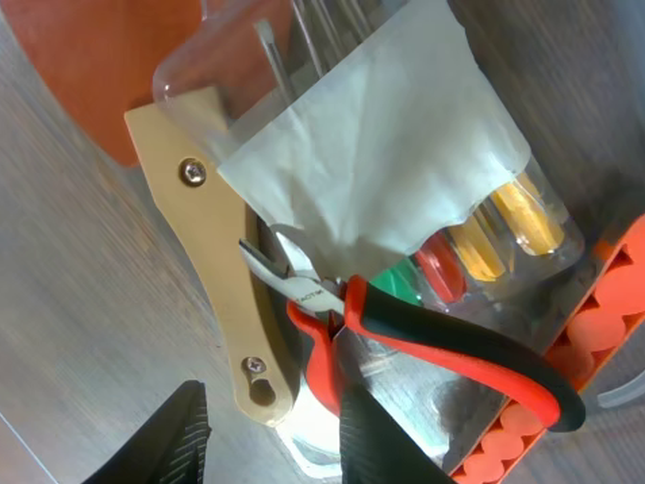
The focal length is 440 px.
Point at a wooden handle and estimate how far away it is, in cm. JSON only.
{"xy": [210, 216], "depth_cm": 14.7}
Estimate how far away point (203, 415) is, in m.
0.097
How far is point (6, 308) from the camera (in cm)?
21.8
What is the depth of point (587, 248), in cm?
14.0
